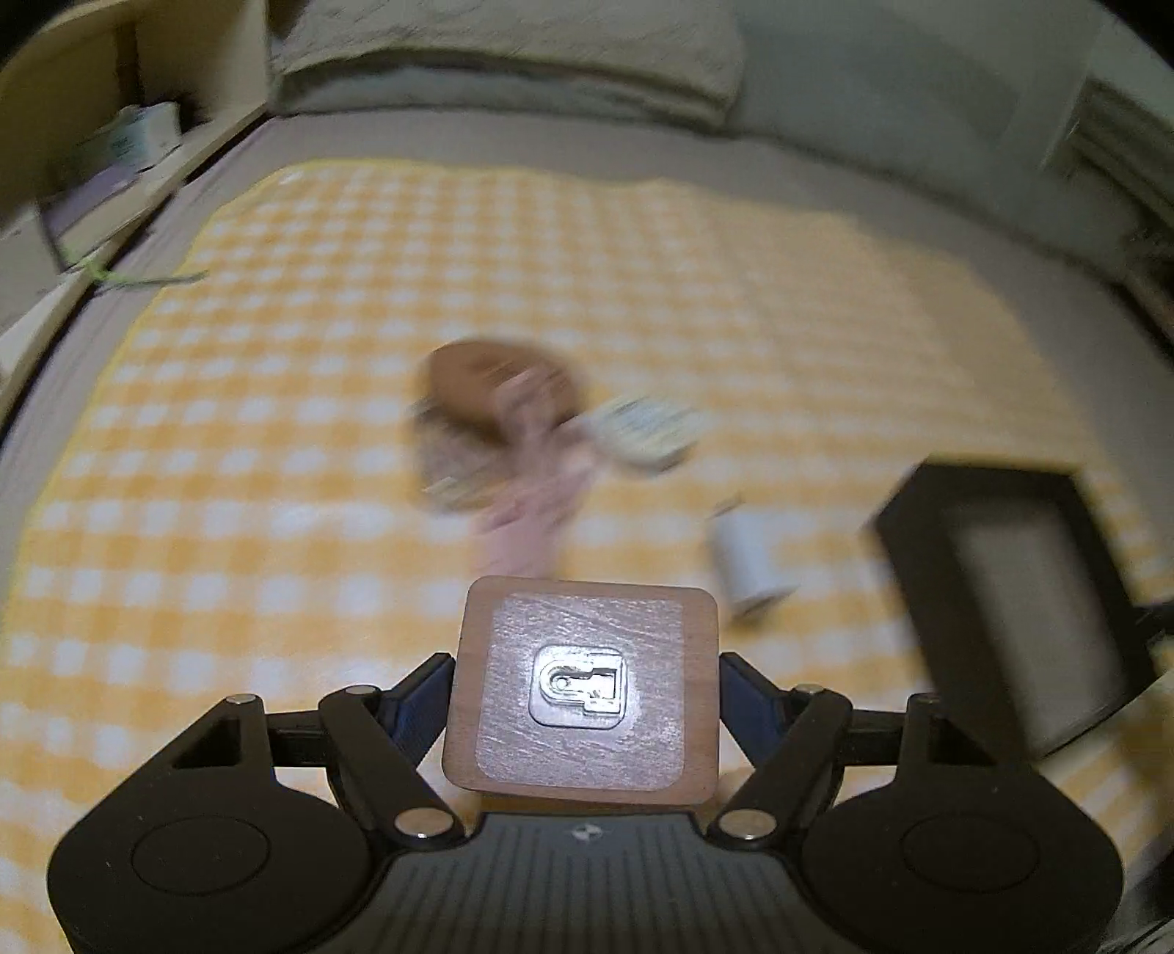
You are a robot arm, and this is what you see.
A grasp on the white charger @ <748, 561> requires a jaw opening of about 2.9 cm.
Checking the yellow checked cloth @ <293, 330> against the white charger @ <748, 561>, the farther from the camera turns out to be the yellow checked cloth.
The vector from the black open box @ <1020, 579> to the white round case @ <646, 430> has a length of 28.8 cm.
The object referred to as the white charger @ <748, 561> is roughly 5.4 cm long.
